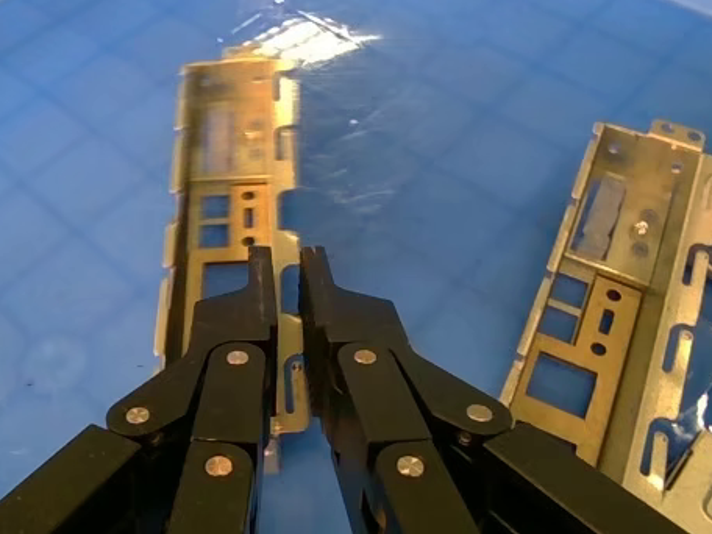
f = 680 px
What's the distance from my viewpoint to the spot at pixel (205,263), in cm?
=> Roughly 18.0 cm
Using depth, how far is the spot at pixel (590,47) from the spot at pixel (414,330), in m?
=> Roughly 0.137 m
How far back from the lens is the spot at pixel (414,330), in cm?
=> Roughly 18.6 cm
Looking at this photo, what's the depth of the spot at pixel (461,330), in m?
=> Roughly 0.187 m
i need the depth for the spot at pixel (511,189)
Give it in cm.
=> Roughly 21.6 cm
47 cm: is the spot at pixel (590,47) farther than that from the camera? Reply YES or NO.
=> NO
